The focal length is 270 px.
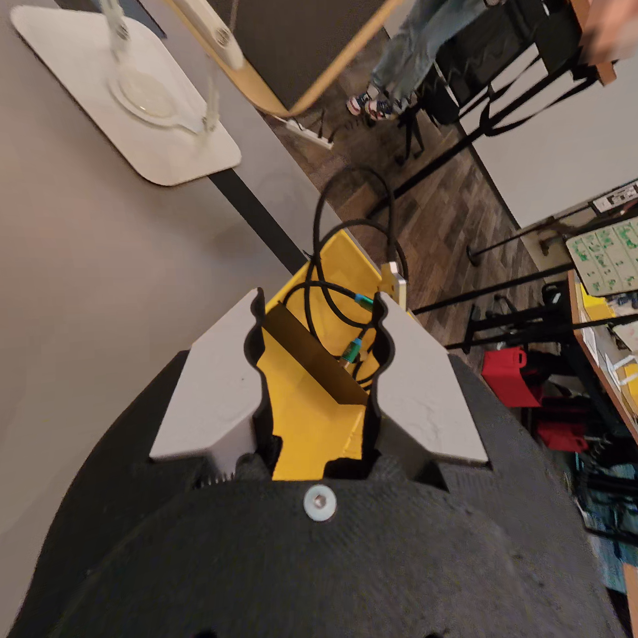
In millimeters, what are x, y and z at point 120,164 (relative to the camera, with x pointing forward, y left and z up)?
(320, 238, 185)

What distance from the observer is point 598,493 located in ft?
9.497

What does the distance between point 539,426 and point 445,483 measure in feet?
11.067

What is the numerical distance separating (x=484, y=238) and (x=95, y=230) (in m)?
3.677

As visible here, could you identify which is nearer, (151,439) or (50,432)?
(151,439)

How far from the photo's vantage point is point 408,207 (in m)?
2.205

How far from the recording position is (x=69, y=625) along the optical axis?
1.45 inches

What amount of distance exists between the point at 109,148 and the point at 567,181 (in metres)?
4.756

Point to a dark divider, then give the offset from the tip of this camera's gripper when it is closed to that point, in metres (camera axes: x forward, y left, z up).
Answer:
[310,359], offset (0.217, 0.012, -0.071)

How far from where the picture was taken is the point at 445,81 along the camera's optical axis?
2.033 meters

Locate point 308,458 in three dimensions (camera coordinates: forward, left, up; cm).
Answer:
(36.3, 1.4, -18.9)

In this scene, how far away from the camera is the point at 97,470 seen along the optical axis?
58mm

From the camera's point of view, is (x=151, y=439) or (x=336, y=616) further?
(x=151, y=439)

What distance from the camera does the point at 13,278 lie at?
0.795 ft

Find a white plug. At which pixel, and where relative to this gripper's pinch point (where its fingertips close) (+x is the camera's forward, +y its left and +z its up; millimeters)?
(395, 276), offset (162, -90, 35)

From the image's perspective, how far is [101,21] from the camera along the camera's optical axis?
34.6 centimetres

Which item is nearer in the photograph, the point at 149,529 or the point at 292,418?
the point at 149,529

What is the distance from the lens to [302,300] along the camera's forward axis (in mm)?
428

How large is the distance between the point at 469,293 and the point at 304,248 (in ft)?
3.017
